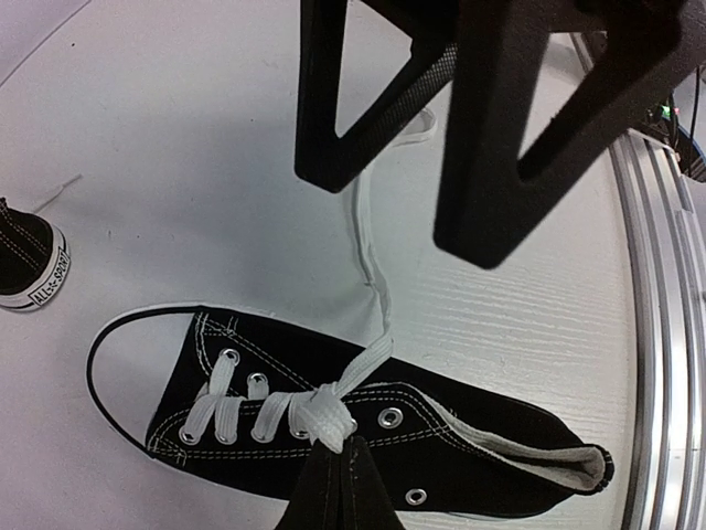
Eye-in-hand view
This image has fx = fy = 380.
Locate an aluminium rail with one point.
<662, 331>
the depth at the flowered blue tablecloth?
no flowered blue tablecloth visible
